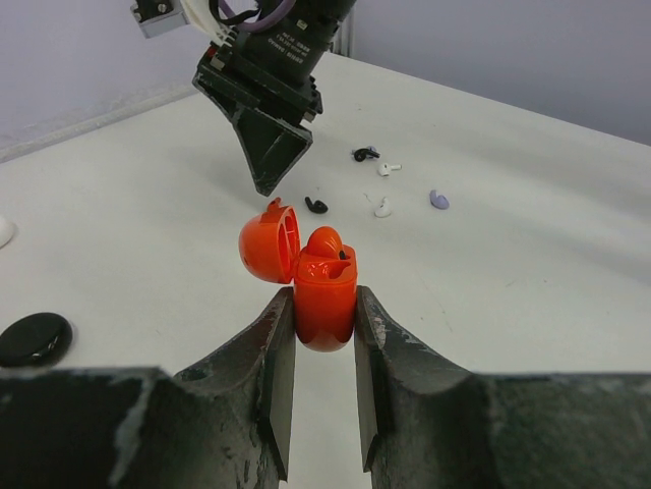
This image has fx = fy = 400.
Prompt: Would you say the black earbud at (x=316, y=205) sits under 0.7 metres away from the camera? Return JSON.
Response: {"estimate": true}

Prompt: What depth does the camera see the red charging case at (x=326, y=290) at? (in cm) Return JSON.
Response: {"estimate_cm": 11.9}

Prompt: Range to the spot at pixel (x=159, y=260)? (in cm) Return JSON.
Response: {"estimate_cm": 37.5}

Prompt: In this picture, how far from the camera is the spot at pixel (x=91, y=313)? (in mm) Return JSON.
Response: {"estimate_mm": 328}

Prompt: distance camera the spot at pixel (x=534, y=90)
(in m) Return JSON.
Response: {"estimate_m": 0.684}

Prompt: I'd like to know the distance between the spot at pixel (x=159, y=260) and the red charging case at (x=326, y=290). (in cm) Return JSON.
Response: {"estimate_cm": 30.3}

